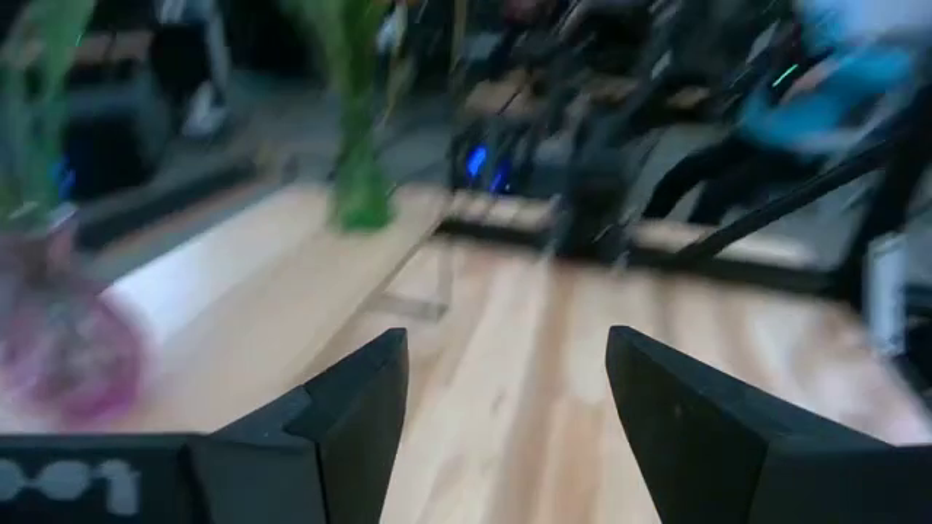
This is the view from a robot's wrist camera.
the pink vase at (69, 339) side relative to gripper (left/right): Left
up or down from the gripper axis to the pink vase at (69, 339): Down
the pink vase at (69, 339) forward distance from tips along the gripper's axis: 10.1 centimeters
